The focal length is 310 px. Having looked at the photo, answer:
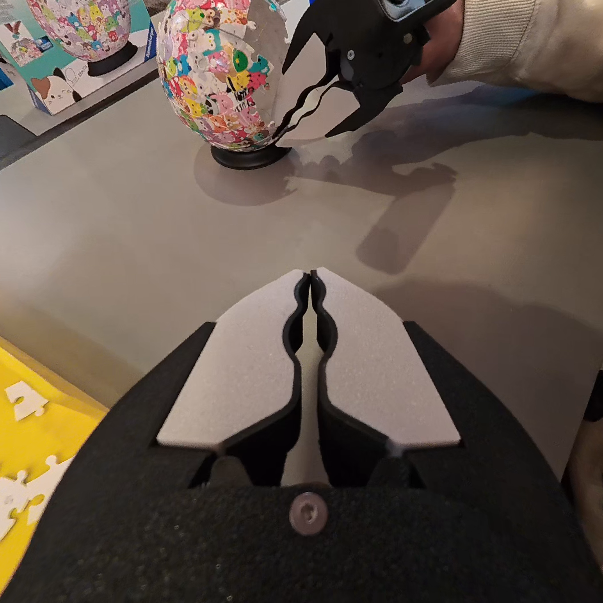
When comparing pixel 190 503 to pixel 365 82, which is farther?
pixel 365 82

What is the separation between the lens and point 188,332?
0.243 meters

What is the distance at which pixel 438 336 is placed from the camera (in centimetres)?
22.1

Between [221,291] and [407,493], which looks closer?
[407,493]

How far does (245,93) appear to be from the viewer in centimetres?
24.8

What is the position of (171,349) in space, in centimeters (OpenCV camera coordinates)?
(-9.5, 3.5, 23.8)

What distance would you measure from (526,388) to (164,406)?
219 millimetres

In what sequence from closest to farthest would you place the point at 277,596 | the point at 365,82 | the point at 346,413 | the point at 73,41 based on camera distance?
the point at 277,596 → the point at 346,413 → the point at 365,82 → the point at 73,41

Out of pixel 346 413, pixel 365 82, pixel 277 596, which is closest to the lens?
pixel 277 596

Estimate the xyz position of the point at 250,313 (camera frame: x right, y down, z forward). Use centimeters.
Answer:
(-1.6, 0.4, 10.0)

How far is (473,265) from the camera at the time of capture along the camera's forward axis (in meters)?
0.246

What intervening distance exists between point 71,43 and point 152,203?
269 millimetres

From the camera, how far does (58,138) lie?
38.8 cm

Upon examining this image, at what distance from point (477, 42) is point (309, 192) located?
0.186 m

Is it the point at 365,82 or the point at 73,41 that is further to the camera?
the point at 73,41

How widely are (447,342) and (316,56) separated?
24.3 centimetres

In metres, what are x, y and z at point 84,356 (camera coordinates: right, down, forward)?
(-0.161, 0.041, 0.242)

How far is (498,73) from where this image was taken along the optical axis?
28.9 cm

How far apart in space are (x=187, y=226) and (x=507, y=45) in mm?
322

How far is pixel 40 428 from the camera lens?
0.216 metres

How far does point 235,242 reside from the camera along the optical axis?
0.925 feet

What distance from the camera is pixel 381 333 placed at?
9.0cm

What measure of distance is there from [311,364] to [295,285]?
0.120m
